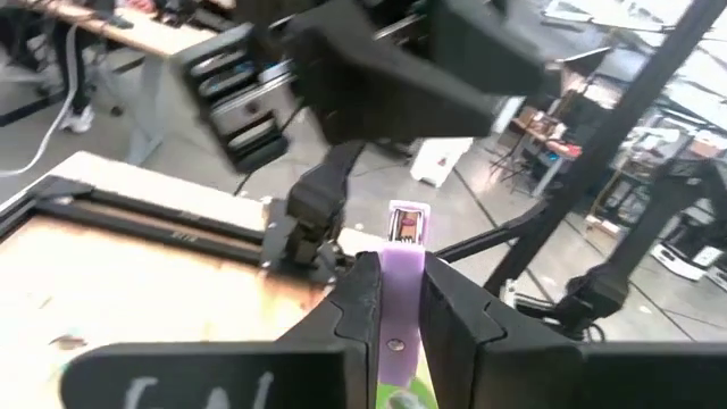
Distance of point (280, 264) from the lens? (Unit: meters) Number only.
0.583

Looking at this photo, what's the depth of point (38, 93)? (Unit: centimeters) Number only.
230.7

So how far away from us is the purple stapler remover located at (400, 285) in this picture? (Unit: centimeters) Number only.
9.6

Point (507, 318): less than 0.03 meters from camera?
no

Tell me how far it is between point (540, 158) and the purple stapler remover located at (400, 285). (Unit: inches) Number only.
216.2

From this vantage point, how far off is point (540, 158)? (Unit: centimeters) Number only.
500.4

